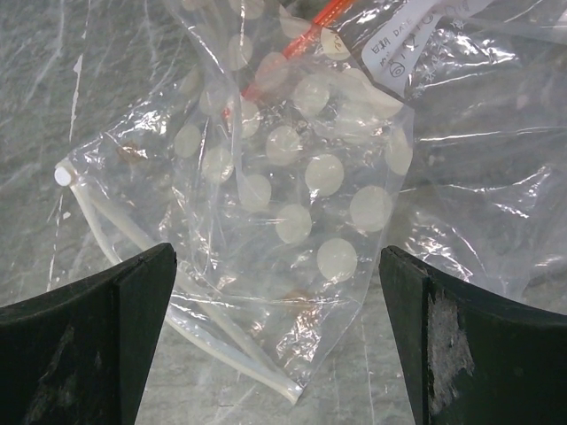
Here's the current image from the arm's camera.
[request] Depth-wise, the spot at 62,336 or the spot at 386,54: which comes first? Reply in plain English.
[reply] the spot at 62,336
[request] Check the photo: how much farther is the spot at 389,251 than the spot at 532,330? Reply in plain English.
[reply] Around 79 mm deeper.
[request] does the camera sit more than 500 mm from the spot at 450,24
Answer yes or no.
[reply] no
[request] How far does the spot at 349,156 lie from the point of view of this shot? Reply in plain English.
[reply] Close to 266 mm.
